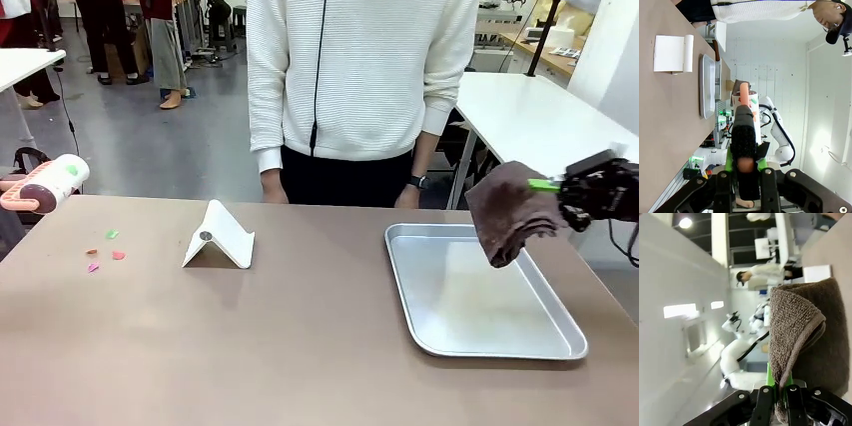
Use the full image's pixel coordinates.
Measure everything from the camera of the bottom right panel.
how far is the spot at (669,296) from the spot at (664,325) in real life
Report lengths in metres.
0.503 m
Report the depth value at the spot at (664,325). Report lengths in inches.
87.7 in
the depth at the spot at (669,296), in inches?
95.2 in
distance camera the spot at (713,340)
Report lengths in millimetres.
4216 mm
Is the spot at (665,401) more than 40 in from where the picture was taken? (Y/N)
Y
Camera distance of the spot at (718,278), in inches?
200.4 in
